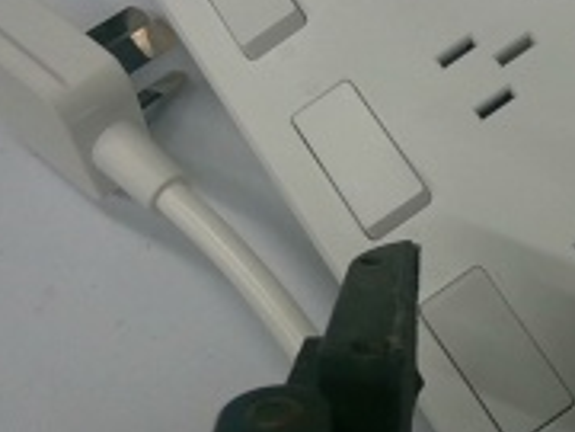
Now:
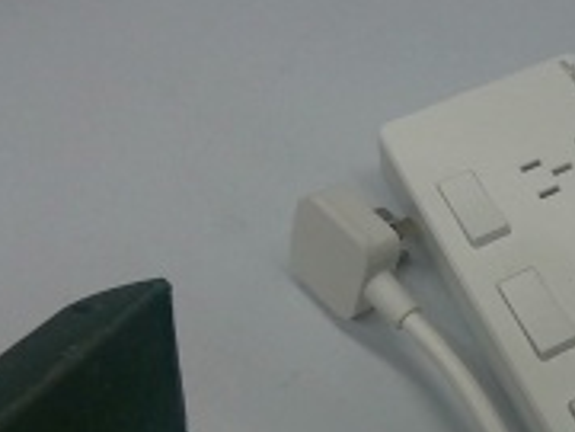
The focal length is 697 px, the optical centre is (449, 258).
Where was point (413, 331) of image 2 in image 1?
[173, 217]
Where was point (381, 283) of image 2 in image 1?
[113, 144]
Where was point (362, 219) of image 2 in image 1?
[53, 44]
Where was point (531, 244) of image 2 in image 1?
[344, 37]
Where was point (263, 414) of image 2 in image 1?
[14, 358]
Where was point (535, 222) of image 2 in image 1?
out of view
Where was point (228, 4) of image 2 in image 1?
out of view
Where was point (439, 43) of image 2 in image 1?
out of view
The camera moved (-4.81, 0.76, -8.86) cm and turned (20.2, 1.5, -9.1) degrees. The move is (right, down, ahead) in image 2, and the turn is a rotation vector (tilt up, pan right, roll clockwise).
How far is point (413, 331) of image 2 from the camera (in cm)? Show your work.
Same point in image 1: (173, 217)
Lens distortion: small
Corrected for the turn = (173, 217) rotated by (-20.2, -1.5, 9.1) degrees = (133, 421)
Disparity in x = 133 - 413 = -280 px
Pixels from centre = 133 - 449 = -316 px
Depth = (focal length * move right - pixels from centre * move ahead) / disparity = (697 * (-4.81) - (-316) * (-8.86)) / (-280) = (-3352.57 - 2799.76) / (-280) = -6152.33 / (-280) = 22.0 cm
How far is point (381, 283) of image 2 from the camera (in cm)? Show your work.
Same point in image 1: (113, 144)
Lens distortion: small
Corrected for the turn = (113, 144) rotated by (-20.2, -1.5, 9.1) degrees = (96, 337)
Disparity in x = 96 - 381 = -285 px
Pixels from centre = 96 - 449 = -353 px
Depth = (focal length * move right - pixels from centre * move ahead) / disparity = (697 * (-4.81) - (-353) * (-8.86)) / (-285) = (-3352.57 - 3127.58) / (-285) = -6480.15 / (-285) = 22.7 cm
